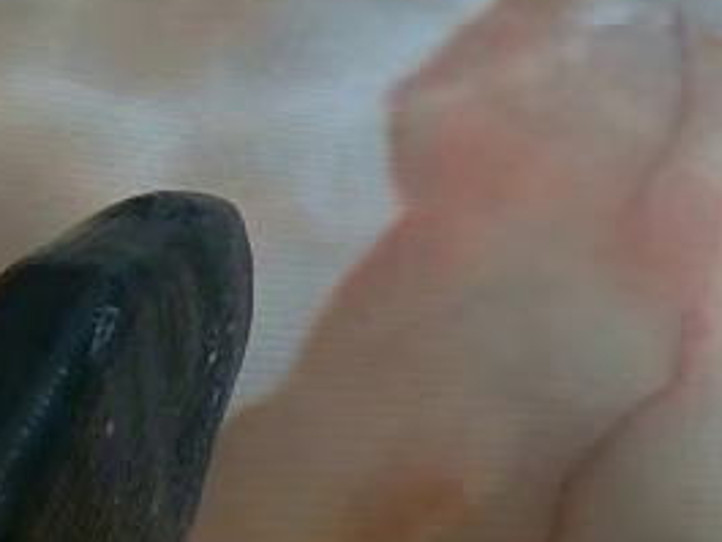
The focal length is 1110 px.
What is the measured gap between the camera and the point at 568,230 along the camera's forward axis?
0.491 ft

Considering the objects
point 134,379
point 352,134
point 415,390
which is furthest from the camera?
point 352,134

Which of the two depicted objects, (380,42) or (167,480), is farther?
(380,42)

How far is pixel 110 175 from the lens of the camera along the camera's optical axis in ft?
0.462

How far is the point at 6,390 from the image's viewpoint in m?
0.069

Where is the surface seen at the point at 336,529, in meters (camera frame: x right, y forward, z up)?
(-0.002, 0.119, -0.026)

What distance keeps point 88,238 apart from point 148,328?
11 millimetres

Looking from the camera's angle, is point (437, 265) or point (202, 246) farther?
point (437, 265)

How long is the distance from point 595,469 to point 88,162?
0.072m

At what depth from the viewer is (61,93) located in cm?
14.7

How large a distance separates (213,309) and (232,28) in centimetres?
7.5

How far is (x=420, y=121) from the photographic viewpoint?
6.18 inches

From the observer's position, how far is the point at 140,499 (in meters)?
0.081

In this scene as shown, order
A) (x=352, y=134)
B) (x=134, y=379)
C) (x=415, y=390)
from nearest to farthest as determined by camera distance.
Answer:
(x=134, y=379)
(x=415, y=390)
(x=352, y=134)

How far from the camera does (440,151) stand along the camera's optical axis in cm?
15.4

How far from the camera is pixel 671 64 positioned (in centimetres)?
17.6

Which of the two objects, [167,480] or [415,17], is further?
[415,17]

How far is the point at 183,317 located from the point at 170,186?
56mm

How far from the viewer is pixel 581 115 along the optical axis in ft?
0.538

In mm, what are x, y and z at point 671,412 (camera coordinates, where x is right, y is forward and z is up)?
(38, 135, -17)

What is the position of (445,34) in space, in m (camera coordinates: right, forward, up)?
(0.013, 0.169, 0.037)
